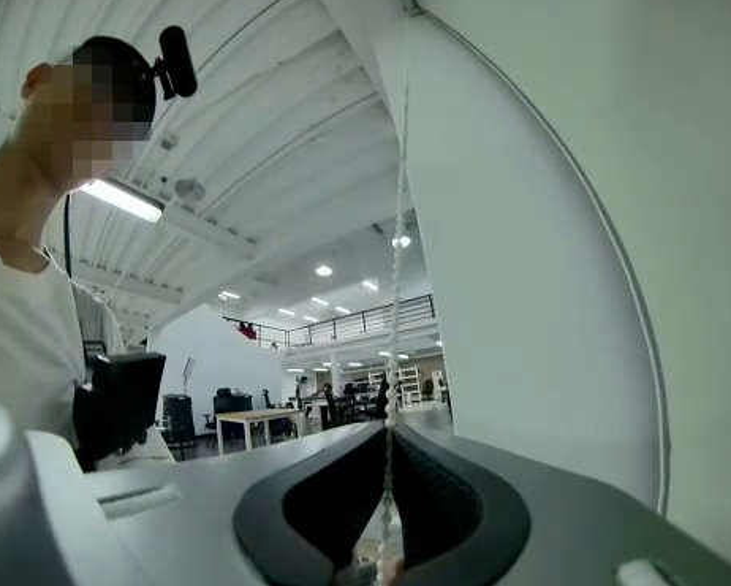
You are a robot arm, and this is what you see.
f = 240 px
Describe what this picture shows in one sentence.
A gripper's dark jaws are around a hanging pale cord in a large indoor workspace, with a person in a white top on the left and tables and chairs in the background.
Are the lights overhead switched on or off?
The lights are switched on.
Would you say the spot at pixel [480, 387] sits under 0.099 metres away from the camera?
No.
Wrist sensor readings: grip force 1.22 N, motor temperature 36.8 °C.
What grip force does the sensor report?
1.22 N
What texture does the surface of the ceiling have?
It has a ribbed texture with long parallel ridges.
